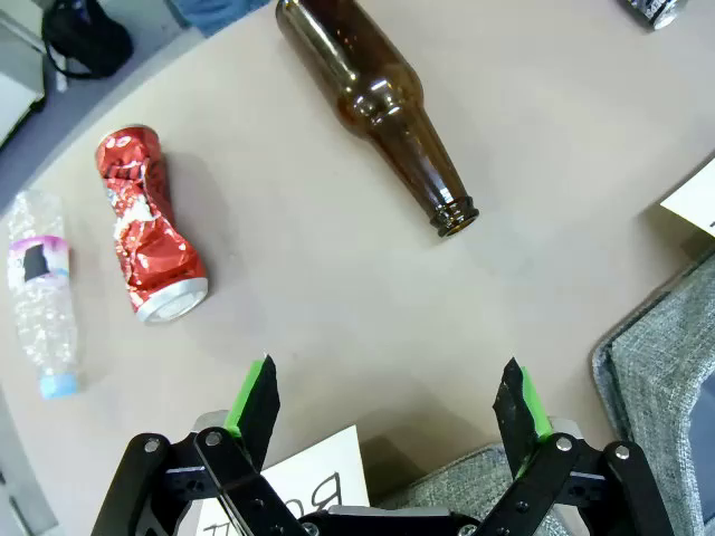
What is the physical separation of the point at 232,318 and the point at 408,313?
11.4 cm

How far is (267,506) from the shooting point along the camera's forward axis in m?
0.073

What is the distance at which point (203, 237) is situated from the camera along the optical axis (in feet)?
0.876

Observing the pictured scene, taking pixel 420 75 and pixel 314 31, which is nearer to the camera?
pixel 314 31

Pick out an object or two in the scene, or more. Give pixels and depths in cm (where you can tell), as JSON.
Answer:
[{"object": "crushed red can", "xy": [149, 223], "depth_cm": 22.5}, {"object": "crumpled clear plastic bottle", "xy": [41, 292]}]

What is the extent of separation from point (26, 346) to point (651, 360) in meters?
0.409

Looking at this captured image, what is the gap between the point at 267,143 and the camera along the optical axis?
0.870 feet

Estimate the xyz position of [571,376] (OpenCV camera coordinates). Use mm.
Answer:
(131, 63, 219)

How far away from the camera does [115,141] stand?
0.230 m

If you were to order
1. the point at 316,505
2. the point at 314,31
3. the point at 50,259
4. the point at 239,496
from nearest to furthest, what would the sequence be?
the point at 239,496
the point at 316,505
the point at 314,31
the point at 50,259

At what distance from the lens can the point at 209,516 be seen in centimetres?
22.6

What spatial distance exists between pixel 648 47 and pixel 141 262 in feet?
1.314

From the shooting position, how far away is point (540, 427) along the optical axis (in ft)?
0.325

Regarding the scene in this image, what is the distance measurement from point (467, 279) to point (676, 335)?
126 millimetres

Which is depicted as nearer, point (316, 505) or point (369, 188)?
point (316, 505)

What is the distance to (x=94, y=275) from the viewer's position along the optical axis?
11.11 inches

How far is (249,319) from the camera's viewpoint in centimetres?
25.6

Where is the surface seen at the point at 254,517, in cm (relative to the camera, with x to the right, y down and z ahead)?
(-2.1, 4.9, 7.0)
